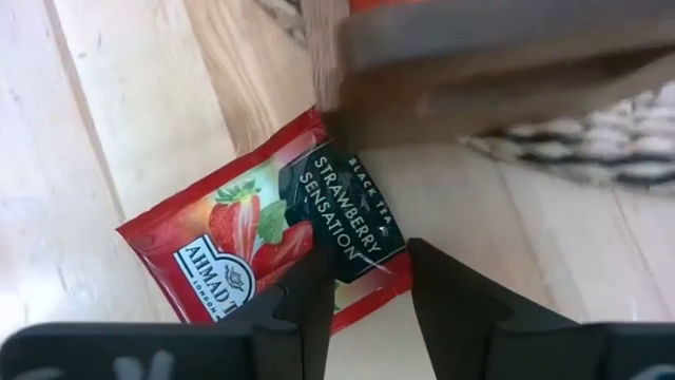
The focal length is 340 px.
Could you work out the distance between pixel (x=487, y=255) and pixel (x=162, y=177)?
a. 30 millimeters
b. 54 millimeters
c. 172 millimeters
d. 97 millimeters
d
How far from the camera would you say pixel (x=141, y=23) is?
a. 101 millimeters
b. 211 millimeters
a
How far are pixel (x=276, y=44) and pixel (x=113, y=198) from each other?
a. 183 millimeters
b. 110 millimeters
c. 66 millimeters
c
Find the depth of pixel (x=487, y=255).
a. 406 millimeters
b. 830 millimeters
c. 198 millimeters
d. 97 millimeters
d
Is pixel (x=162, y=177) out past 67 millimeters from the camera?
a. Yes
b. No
a
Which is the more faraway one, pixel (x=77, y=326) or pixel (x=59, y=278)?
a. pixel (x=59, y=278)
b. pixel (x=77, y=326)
a
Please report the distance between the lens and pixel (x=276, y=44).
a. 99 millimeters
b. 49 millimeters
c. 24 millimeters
a
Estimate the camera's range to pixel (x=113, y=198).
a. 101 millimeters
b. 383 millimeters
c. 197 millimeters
a
